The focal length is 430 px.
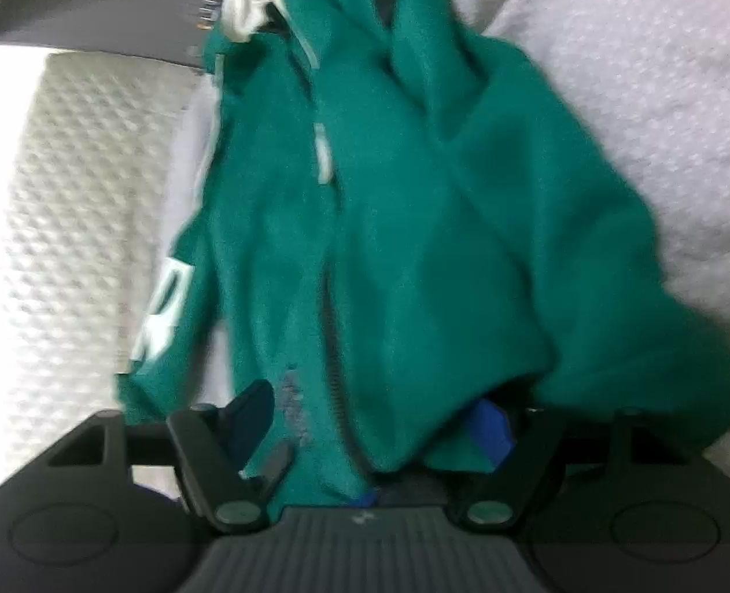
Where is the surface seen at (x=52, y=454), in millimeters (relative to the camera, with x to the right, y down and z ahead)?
(-59, 31, 60)

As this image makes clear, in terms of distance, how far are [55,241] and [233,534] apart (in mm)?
1051

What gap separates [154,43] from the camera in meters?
0.982

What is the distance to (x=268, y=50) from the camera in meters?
0.469

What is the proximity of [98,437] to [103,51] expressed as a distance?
1315mm

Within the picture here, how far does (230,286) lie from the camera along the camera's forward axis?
40.4 centimetres

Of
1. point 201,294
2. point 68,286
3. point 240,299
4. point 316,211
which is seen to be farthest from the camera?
point 68,286

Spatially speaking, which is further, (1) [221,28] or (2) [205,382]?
(2) [205,382]

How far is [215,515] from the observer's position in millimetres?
53

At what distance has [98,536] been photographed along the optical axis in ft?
0.137

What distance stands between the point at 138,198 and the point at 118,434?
101.6 cm

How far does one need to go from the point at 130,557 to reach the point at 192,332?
50.7cm

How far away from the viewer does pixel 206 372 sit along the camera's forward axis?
56.6 centimetres

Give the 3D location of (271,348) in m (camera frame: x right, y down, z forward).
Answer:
(-0.076, 0.042, 0.335)

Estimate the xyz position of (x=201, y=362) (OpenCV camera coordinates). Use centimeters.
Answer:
(-23.3, 9.5, 56.8)

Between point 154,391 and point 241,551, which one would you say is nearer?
point 241,551

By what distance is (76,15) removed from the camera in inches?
33.68

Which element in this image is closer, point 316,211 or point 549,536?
point 549,536

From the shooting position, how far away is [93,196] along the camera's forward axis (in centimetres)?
85.3

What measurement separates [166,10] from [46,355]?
3.557ft

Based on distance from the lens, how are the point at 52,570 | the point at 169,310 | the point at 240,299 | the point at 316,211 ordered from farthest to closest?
the point at 169,310 > the point at 240,299 > the point at 316,211 > the point at 52,570

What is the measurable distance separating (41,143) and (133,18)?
0.517 metres

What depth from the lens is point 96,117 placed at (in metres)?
0.857
